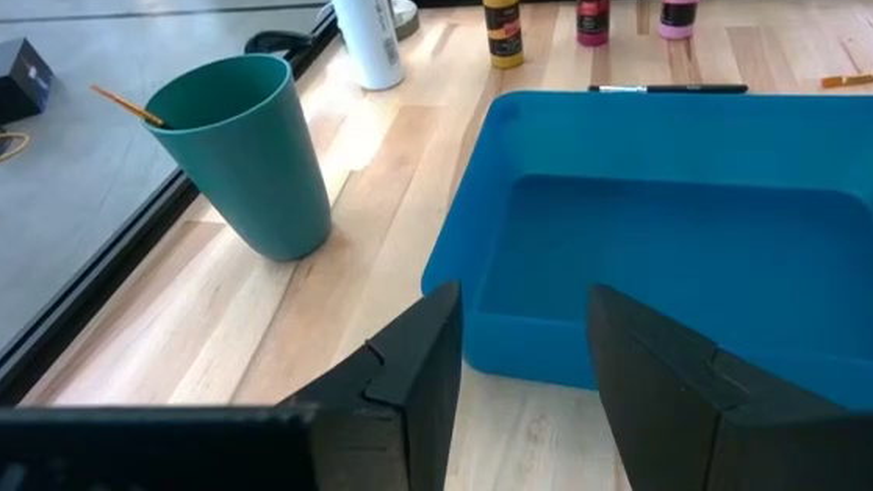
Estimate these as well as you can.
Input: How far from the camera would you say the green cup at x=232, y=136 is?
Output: 27.9 cm
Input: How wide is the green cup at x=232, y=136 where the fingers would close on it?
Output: 7.1 cm
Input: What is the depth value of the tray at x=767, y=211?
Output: 33.0 cm
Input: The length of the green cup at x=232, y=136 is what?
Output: 13.0 cm
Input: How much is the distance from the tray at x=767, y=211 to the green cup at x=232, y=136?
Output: 33.2 cm
